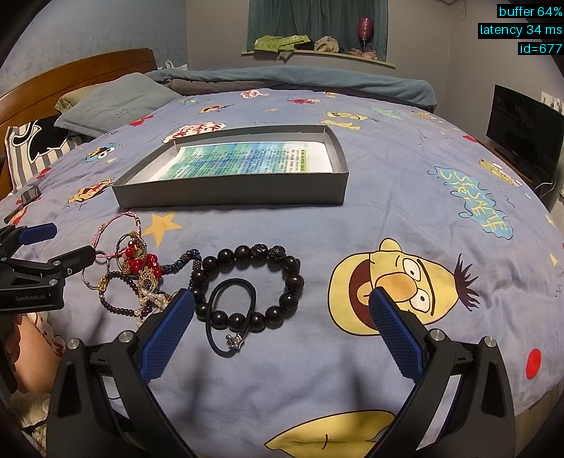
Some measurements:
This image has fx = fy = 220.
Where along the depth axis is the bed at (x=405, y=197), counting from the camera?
That's 0.230 metres.
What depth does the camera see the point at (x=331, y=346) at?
Depth: 0.137 metres.
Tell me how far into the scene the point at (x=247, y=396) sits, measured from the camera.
Approximately 0.117 metres.
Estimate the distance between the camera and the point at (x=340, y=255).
The depth is 0.174 metres.
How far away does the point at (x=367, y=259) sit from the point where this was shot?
Looks like 0.170 metres.
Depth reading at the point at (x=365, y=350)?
About 0.132 metres from the camera.
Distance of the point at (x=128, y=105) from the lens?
The point at (x=128, y=105) sits about 0.701 metres away.
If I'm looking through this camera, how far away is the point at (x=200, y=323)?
Around 0.155 metres.
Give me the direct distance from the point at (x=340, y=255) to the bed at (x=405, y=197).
Estimated: 0.132 metres.
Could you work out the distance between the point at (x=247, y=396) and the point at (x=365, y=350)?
They're about 0.090 metres apart.
